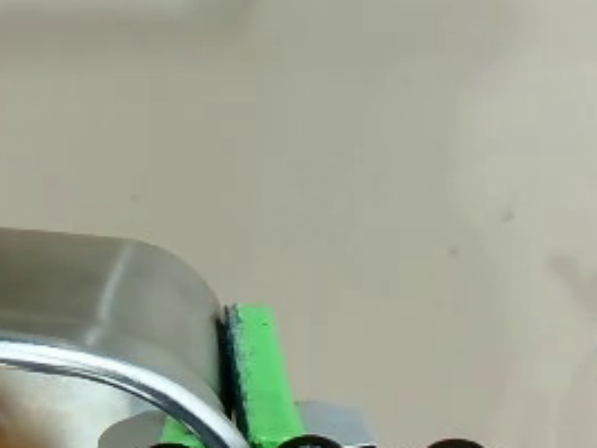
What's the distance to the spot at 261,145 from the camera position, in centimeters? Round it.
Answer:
30
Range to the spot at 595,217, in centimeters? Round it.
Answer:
31
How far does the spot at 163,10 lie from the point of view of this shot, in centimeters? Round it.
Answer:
28
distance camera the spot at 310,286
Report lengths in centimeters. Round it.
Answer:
32
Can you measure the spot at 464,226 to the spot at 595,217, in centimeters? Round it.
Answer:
6
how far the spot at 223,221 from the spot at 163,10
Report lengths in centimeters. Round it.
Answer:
8
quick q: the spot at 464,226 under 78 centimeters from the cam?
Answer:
Yes
